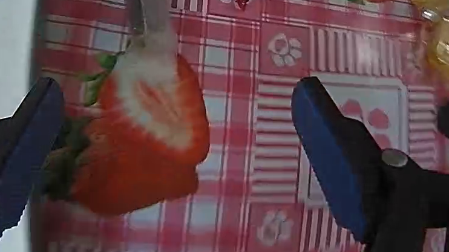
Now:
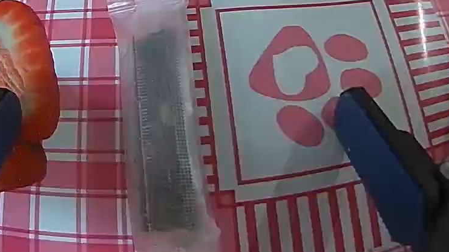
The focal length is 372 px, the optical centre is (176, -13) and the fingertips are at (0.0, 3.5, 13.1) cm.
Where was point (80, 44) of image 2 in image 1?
[225, 96]
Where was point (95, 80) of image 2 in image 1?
[235, 124]
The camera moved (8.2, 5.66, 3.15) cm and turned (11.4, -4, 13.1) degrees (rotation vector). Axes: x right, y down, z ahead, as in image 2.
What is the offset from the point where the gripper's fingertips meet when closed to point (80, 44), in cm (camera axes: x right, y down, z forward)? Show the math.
Match in image 1: (225, 96)
Lens distortion: small
With the camera's turn undone = (225, 96) rotated by (-11.4, 4, -13.1) degrees = (291, 165)
Disparity in x = 291 - 80 = 211 px
Pixels from centre = 291 - 176 = 115 px
Depth = (focal length · move right - pixels from centre · move ahead) / disparity = (372 · 8.2 - 115 · 3.15) / 211 = (3050.4 - 362.25) / 211 = 2688.15 / 211 = 12.7 cm
Right of the camera = (x - centre x) · depth / focal length = (80 - 176) · 12.7 / 372 = -3.3 cm
Down from the camera = (y - centre y) · depth / focal length = (44 - (-13)) · 12.7 / 372 = 1.9 cm
From the fingertips = (right, down, depth) - fingertips = (-3.3, 1.9, 12.7) - (0.0, 3.5, 13.1) = (-3.3, -1.6, -0.4) cm
Would closing now pinch that exact spot? maybe
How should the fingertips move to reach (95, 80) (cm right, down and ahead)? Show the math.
Match in image 1: (235, 124)
Lens distortion: small
With the camera's turn undone = (235, 124) rotated by (-11.4, 4, -13.1) degrees = (311, 196)
Disparity in x = 311 - 95 = 216 px
Pixels from centre = 311 - 176 = 135 px
Depth = (focal length · move right - pixels from centre · move ahead) / disparity = (372 · 8.2 - 135 · 3.15) / 216 = (3050.4 - 425.25) / 216 = 2625.15 / 216 = 12.2 cm
Right of the camera ≈ -2.7 cm
Down from the camera ≈ 3.2 cm
From the fingertips = (right, down, depth) - fingertips = (-2.7, 3.2, 12.2) - (0.0, 3.5, 13.1) = (-2.7, -0.3, -0.9) cm
Would closing now pinch that exact spot? maybe
